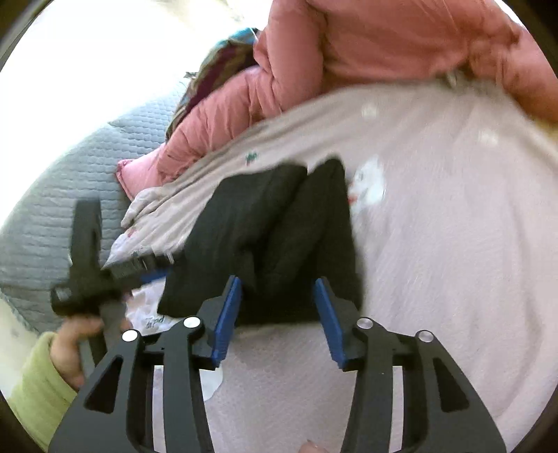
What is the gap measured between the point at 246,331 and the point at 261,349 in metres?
0.028

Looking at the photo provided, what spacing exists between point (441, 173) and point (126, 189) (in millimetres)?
1116

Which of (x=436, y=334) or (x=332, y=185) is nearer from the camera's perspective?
(x=436, y=334)

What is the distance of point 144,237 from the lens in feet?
1.823

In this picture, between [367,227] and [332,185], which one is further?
[332,185]

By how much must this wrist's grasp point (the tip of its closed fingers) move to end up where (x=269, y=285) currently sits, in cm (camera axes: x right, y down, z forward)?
(-0.8, 0.9, 4.0)

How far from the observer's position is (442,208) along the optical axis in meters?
0.157

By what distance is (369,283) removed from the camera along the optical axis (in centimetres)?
15.2

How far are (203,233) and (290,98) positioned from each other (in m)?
0.407

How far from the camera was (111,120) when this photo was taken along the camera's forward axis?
87.2cm

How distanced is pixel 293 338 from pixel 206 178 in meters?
0.510

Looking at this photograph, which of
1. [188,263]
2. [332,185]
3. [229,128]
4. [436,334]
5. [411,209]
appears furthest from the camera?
[229,128]

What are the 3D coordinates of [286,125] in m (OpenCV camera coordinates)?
(0.023, -0.256, 0.484)

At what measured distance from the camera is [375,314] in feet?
0.427

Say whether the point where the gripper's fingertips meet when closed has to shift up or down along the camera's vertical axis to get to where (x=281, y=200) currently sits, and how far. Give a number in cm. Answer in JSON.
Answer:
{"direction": "up", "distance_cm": 6.7}

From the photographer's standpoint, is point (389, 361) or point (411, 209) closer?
point (389, 361)

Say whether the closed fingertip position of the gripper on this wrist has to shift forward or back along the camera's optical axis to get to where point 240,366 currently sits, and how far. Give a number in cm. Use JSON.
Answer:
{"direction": "forward", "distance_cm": 2.4}

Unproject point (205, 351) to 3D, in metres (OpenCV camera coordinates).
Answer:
(-0.026, 0.044, 0.065)

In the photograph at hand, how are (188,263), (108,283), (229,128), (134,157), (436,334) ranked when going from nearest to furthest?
(436,334) → (108,283) → (188,263) → (229,128) → (134,157)

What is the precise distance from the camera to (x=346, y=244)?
0.597 ft

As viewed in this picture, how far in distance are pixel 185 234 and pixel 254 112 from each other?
37.3 centimetres

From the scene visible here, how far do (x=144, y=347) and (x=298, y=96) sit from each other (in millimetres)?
544

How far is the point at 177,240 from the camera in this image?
440 mm

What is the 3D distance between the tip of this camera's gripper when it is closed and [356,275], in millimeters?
70

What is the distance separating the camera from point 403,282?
0.137m

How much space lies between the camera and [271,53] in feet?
1.299

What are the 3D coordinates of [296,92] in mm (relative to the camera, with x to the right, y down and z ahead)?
(46, -329, 439)
